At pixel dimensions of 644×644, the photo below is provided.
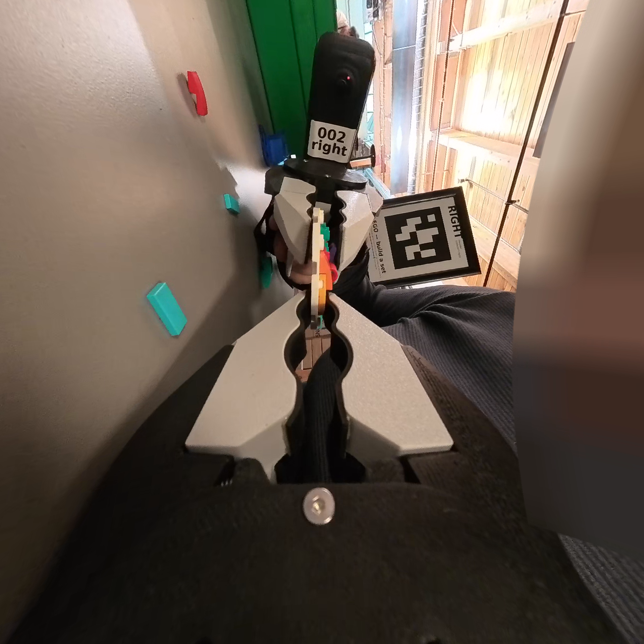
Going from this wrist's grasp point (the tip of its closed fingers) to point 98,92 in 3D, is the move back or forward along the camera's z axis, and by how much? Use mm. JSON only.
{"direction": "back", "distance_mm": 78}

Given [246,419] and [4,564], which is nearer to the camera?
[4,564]

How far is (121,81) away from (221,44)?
168 mm

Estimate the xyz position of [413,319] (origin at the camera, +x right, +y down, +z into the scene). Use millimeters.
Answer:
(123, -3, 365)

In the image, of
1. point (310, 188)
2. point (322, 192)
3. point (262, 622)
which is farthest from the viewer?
point (322, 192)

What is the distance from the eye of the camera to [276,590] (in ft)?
0.133

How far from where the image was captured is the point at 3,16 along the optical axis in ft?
0.175

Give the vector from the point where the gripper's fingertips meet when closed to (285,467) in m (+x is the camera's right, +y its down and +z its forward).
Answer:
(-0.029, 0.127, 0.056)

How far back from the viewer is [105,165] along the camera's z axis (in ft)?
0.242

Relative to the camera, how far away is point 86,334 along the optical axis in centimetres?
6.1

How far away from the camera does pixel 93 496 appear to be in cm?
5.8

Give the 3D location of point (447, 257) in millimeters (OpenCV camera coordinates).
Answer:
(333, -172, 714)

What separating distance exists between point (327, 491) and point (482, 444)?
3.9cm

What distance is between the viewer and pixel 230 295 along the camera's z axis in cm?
14.8

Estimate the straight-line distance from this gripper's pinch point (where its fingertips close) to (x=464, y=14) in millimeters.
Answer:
6773

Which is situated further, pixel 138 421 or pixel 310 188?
pixel 310 188

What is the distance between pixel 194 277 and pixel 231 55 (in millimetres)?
227

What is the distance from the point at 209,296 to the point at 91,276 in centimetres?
5.9

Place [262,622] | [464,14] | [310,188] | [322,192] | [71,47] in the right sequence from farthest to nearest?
[464,14], [322,192], [310,188], [71,47], [262,622]

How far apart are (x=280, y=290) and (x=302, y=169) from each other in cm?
11.4

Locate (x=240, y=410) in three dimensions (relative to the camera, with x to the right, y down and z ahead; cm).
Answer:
(-2.2, 2.4, 7.2)

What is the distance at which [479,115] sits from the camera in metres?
4.348

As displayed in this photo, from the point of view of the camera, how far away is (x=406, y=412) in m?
0.072

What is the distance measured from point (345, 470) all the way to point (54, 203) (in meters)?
0.195

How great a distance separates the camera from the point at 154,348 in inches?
3.26

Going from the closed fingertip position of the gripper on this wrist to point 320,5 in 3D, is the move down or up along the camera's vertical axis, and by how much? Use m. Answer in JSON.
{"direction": "up", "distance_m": 0.344}

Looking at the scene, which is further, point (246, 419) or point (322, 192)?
point (322, 192)
